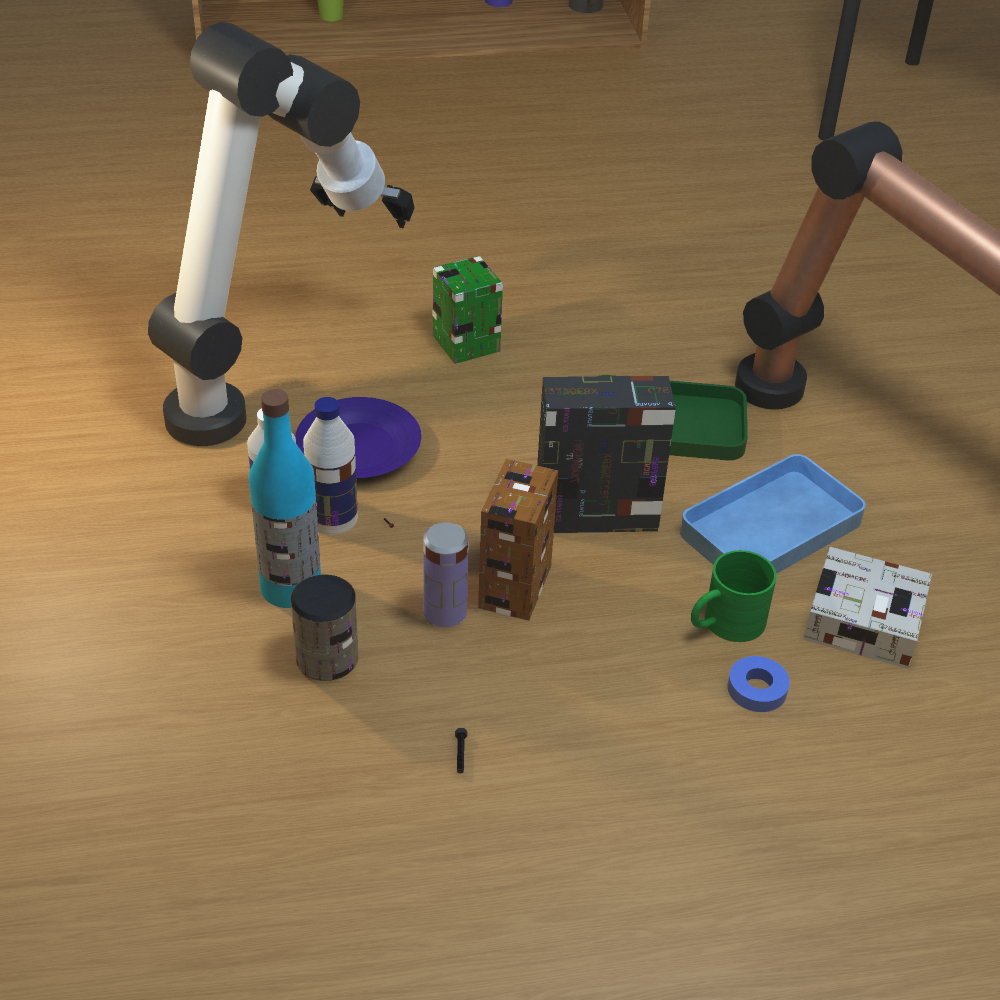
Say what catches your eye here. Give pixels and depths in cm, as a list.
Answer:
- can (325, 627): 172.3 cm

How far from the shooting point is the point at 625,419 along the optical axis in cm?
186.2

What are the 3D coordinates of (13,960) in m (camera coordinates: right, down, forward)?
(-0.483, 0.457, 1.510)

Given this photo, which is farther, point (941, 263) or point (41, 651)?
point (941, 263)

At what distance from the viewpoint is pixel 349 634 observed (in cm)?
175.4

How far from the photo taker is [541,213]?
2.561 m

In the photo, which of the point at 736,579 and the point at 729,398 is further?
the point at 729,398

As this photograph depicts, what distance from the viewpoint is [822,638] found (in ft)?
6.063

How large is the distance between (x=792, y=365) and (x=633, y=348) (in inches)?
9.79

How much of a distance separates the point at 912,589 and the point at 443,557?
1.895 feet

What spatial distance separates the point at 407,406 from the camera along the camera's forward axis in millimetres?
2171

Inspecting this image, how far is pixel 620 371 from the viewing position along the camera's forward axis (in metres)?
2.247

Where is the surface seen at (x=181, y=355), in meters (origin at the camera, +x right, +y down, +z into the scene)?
(-0.417, -0.189, 1.992)

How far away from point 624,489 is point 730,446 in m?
0.225

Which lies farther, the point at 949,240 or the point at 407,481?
the point at 407,481

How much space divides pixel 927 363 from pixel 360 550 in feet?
3.035

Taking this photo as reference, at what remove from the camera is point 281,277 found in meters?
2.398

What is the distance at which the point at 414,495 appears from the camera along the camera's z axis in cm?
203.3
